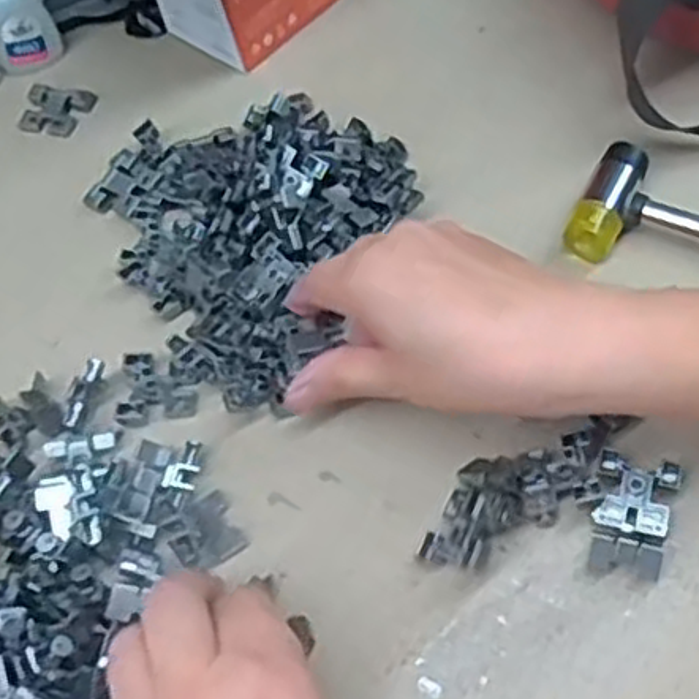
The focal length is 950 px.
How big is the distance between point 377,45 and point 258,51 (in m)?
0.069

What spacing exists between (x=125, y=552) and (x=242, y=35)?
0.938 feet

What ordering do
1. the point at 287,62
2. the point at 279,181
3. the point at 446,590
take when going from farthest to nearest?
the point at 287,62
the point at 279,181
the point at 446,590

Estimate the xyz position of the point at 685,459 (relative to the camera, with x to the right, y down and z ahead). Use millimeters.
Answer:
(134, 44, 366)

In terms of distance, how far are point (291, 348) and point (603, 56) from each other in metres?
0.238

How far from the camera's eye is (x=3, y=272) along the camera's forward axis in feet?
1.595

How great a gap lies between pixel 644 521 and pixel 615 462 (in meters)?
0.026

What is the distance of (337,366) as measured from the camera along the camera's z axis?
0.381 metres

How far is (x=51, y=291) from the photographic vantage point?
0.473 metres

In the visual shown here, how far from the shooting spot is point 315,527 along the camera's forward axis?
1.277 feet

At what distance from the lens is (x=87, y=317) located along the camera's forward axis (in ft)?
1.506

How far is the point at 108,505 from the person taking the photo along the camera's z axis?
1.294 ft

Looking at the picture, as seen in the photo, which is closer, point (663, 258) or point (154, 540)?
point (154, 540)

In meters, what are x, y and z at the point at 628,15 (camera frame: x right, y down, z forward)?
(0.140, -0.169, 0.457)

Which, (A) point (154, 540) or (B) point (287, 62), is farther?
(B) point (287, 62)

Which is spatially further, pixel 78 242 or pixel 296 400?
pixel 78 242

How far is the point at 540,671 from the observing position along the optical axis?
0.342 m

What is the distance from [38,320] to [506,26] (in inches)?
11.42

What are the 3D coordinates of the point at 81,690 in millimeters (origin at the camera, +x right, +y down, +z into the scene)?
(-86, 113, 347)

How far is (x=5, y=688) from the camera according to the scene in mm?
338

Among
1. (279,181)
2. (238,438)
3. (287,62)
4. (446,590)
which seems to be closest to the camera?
(446,590)

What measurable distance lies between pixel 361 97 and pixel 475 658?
1.030ft

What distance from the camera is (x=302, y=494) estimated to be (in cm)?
39.8
